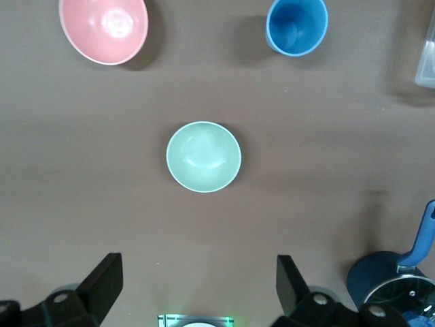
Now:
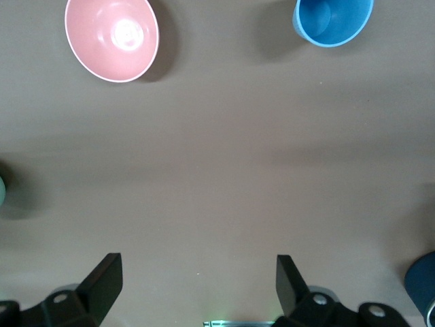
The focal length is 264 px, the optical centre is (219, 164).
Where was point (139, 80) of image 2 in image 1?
[124, 66]
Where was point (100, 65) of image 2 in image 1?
[89, 46]
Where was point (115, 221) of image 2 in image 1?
[81, 202]
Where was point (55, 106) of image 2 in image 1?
[36, 81]
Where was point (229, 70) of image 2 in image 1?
[207, 69]
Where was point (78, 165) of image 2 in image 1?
[51, 142]
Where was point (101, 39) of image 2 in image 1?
[92, 23]
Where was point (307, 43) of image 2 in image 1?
[276, 54]
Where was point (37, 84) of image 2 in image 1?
[21, 57]
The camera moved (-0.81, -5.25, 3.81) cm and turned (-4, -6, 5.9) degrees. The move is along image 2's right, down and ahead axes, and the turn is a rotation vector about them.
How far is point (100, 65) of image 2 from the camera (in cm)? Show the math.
In image 1: (89, 46)
Lens distortion: small
Without the rotation = (89, 46) rotated by (4, 6, -5.9) degrees = (106, 42)
Shift in y = 42 - 65 = -23 px
Pixels from centre = 42 - 164 = -122 px
Depth = (focal length * move down - pixels from centre * move ahead) / shift = (264 * (-5.25) - (-122) * 3.81) / (-23) = (-1386 - (-464.82)) / (-23) = -921.18 / (-23) = 40.1 cm
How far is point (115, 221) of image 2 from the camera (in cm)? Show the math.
In image 1: (81, 202)
Lens distortion: small
Without the rotation = (81, 202) rotated by (4, 6, -5.9) degrees = (119, 194)
Shift in y = 194 - 221 = -27 px
Pixels from centre = 194 - 164 = 30 px
Depth = (focal length * move down - pixels from centre * move ahead) / shift = (264 * (-5.25) - 30 * 3.81) / (-27) = (-1386 - 114.3) / (-27) = -1500.3 / (-27) = 55.6 cm
